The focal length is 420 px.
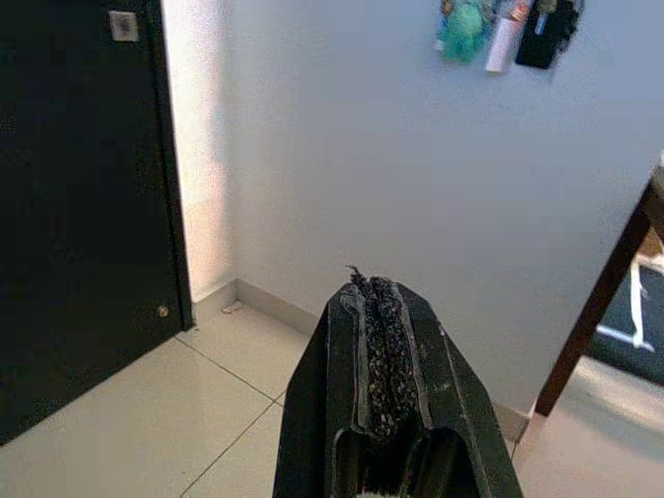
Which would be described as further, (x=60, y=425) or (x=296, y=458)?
(x=60, y=425)

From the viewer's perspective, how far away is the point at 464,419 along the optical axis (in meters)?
0.068

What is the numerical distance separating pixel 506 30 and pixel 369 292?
0.782m

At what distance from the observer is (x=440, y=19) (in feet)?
2.543

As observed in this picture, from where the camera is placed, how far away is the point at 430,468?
6.8cm

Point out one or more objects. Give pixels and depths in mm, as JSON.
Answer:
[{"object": "black key fob", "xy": [546, 30], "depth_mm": 696}, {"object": "teal plush keychain", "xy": [463, 26], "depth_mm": 731}]

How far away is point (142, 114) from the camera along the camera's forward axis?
2.988 feet

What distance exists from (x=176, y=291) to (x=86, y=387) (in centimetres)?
30.8

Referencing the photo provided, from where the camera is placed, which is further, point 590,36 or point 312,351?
point 590,36

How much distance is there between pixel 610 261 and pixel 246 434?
0.871 m

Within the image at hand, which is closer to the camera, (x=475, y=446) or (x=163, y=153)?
(x=475, y=446)

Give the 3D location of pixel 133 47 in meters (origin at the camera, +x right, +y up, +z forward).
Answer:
(-0.415, 0.401, 0.856)

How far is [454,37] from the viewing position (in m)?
0.747

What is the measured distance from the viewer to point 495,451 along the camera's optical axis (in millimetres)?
68

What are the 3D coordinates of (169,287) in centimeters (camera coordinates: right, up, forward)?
(-43.7, -12.4, 110.5)

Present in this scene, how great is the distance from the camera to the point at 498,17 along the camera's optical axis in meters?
0.726

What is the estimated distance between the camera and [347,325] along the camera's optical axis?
8.4 centimetres
